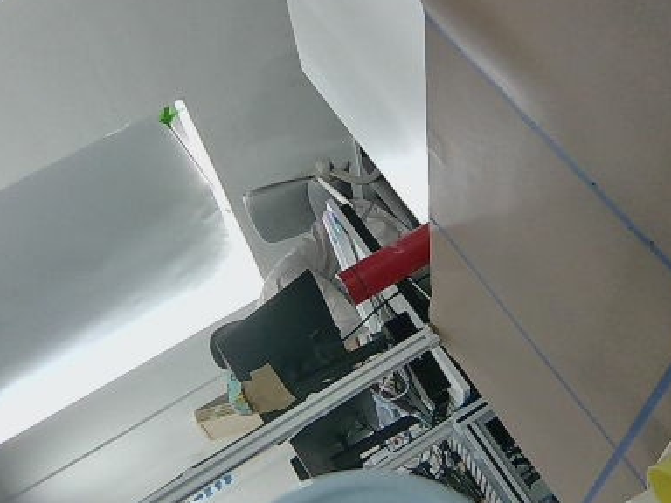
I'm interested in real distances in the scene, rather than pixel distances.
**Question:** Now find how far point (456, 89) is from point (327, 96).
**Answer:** 0.926 m

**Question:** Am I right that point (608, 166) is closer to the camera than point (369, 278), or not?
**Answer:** yes

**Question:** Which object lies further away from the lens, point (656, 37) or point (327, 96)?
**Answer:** point (327, 96)

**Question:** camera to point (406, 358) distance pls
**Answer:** 1.480 m

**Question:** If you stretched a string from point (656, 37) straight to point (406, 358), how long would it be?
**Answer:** 1.028 m

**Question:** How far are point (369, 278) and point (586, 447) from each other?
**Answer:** 0.462 m

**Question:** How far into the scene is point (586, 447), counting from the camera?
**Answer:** 1.070 m

